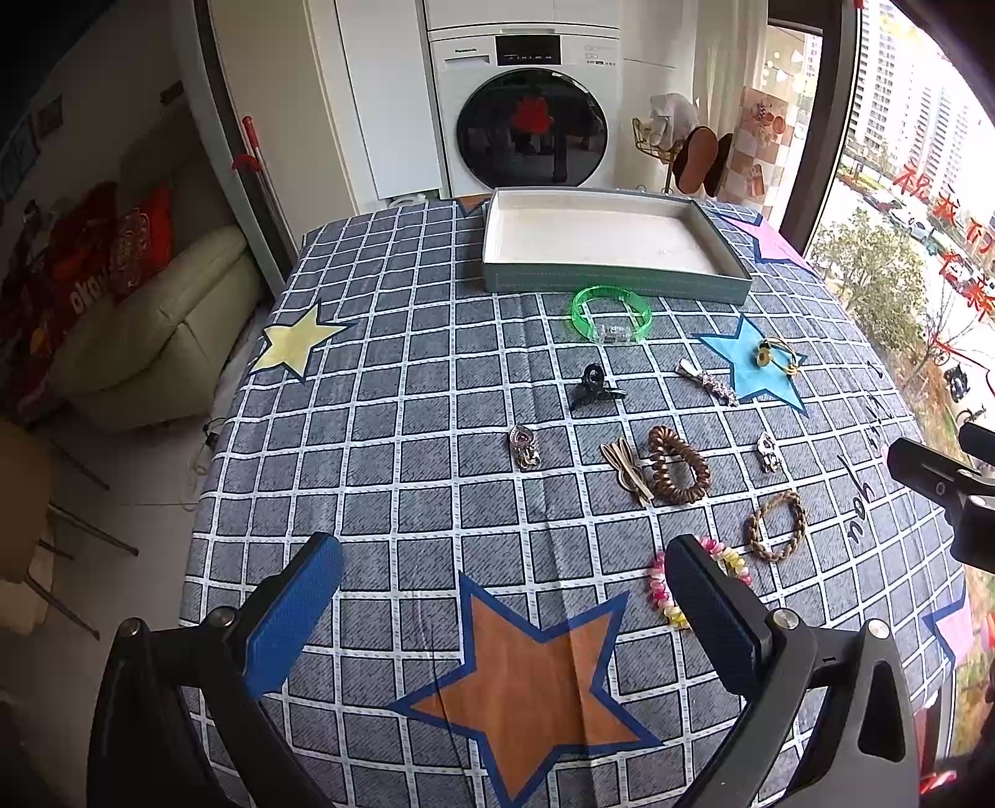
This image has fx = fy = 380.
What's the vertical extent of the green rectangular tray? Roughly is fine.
4 centimetres.
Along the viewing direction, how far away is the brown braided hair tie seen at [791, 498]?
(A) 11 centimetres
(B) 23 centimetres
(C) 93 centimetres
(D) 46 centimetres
B
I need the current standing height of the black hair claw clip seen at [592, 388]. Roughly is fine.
2 centimetres.
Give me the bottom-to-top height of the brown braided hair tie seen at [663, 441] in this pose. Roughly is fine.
2 centimetres.
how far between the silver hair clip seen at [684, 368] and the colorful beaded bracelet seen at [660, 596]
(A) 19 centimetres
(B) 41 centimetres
A
